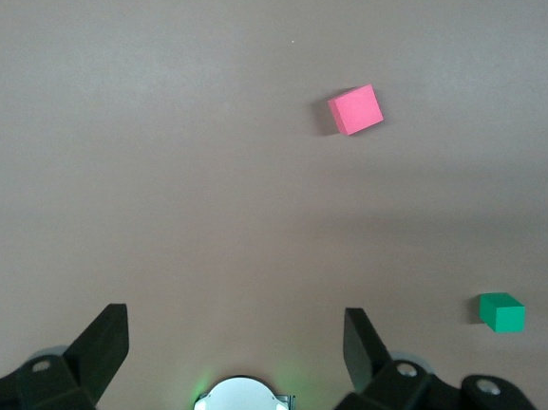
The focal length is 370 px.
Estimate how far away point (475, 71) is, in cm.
60.6
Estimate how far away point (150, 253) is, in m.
0.679
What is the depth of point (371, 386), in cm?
9.7
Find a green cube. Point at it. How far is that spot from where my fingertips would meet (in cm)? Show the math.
Where the fingertips would meet: at (236, 328), depth ≈ 16.4 cm
Green cube: at (501, 312), depth ≈ 63.7 cm
Forward = object depth - fingertip depth = 63.7 - 16.4 = 47.3 cm
Right of the fingertips ≈ 43.4 cm
Down from the fingertips ≈ 15.4 cm
Straight-line distance = √(forward² + right² + down²) = √(47.3² + 43.4² + 15.4²) = 66.0 cm
